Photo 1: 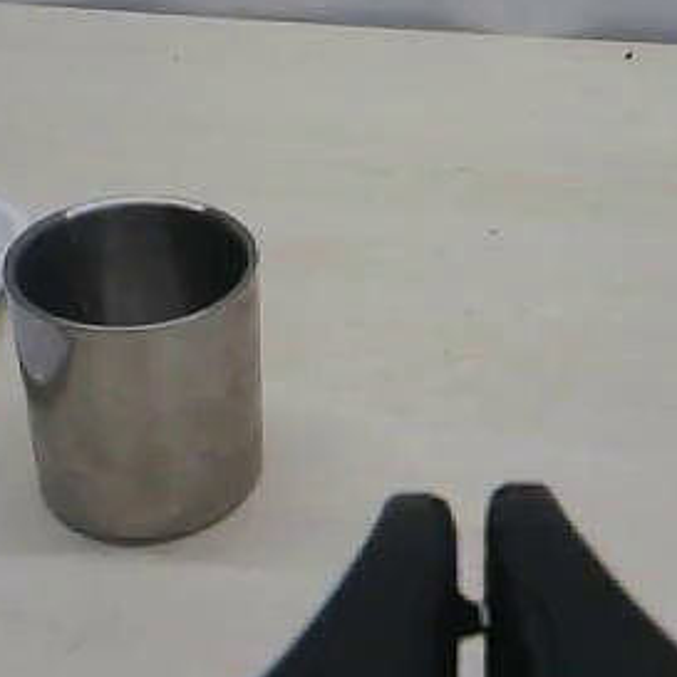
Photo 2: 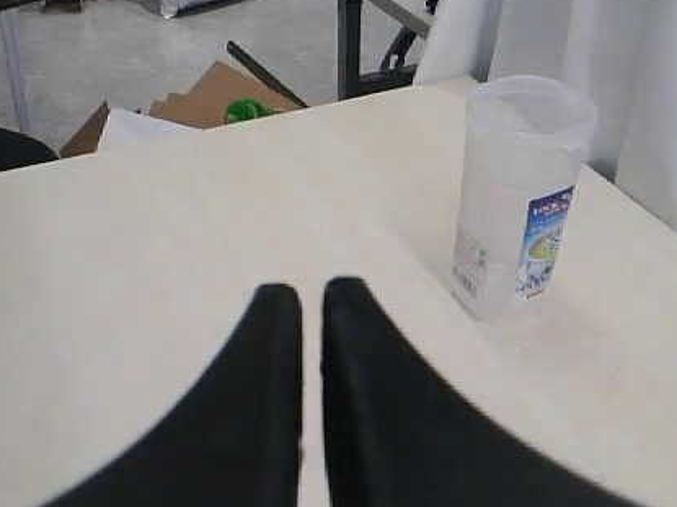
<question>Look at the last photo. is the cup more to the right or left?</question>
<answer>Right</answer>
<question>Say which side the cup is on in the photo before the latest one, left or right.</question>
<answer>Left</answer>
